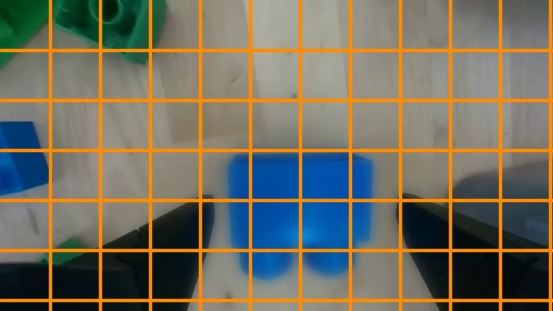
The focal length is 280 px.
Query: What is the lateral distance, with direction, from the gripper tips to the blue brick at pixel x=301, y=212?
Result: Relative to the jaws, the side-to-side position of the blue brick at pixel x=301, y=212 is 0.1 centimeters left.
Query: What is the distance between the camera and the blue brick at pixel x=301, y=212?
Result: The depth of the blue brick at pixel x=301, y=212 is 11.2 centimeters.
